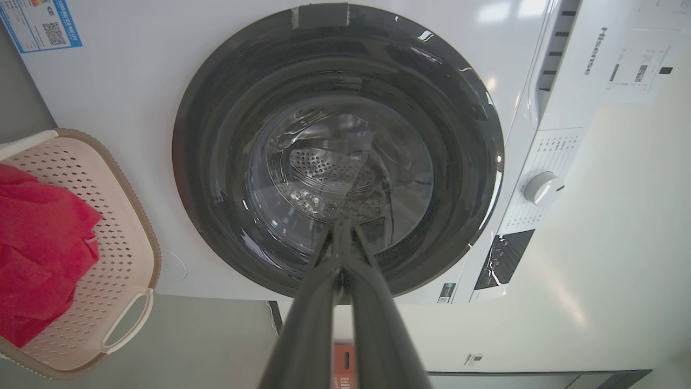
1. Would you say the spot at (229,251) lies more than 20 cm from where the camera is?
yes
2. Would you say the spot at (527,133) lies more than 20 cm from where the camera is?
yes
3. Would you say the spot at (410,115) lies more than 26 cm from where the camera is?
yes
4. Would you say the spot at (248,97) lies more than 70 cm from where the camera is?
no
